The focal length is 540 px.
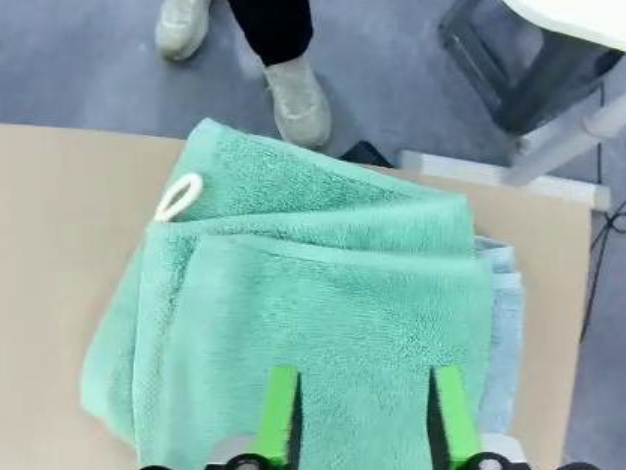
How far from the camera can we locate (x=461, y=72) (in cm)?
120.9

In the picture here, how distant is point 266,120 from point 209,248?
97.2 centimetres

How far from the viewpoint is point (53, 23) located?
125.4 cm

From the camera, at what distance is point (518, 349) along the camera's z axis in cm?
25.8

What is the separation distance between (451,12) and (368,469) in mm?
1109

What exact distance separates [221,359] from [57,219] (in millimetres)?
140

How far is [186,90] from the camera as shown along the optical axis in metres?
1.213

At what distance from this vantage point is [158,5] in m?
1.246

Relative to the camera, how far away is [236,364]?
0.811ft

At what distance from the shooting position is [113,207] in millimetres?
302

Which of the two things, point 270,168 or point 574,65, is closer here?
point 270,168

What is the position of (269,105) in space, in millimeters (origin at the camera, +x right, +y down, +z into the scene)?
(-100, -290, 1202)

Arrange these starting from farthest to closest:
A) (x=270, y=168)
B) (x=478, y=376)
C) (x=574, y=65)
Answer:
1. (x=574, y=65)
2. (x=270, y=168)
3. (x=478, y=376)

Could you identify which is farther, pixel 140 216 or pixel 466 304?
pixel 140 216

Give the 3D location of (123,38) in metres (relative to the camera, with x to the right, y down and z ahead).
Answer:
(-0.472, -0.487, 1.238)

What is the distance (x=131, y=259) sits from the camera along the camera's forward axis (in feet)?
0.972

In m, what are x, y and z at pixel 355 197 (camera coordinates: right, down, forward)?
(0.022, -0.019, 0.281)

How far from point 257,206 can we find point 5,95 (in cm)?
127.7

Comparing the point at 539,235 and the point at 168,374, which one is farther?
the point at 539,235

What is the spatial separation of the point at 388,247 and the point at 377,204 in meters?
0.025

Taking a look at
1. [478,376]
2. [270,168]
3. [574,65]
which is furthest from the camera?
[574,65]

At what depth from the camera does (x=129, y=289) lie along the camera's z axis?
28.6cm

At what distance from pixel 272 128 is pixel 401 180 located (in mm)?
943
